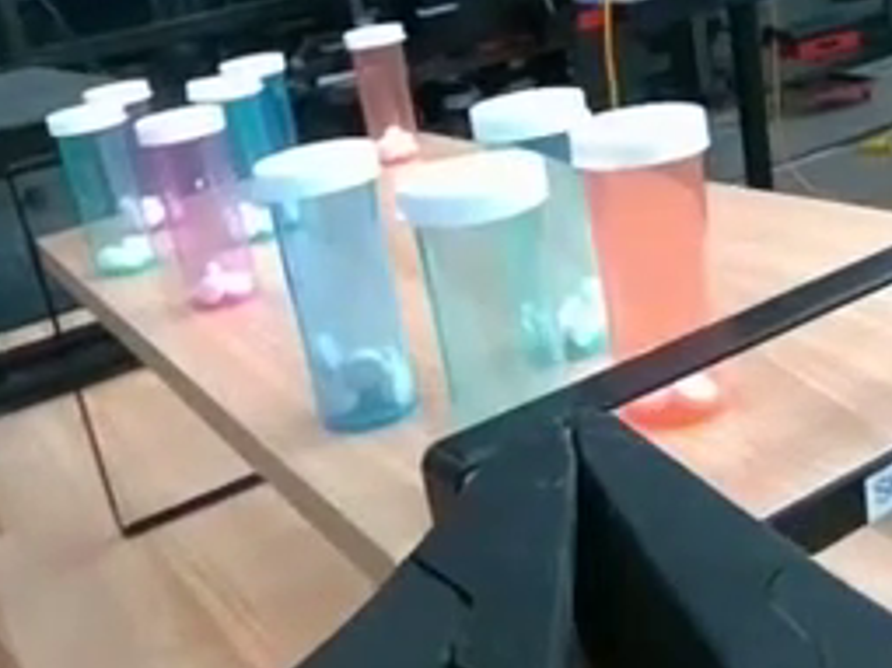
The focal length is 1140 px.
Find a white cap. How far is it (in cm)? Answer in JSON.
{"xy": [470, 190], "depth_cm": 19.3}
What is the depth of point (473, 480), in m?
0.09
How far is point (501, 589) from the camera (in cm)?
6.9
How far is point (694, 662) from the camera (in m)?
0.07
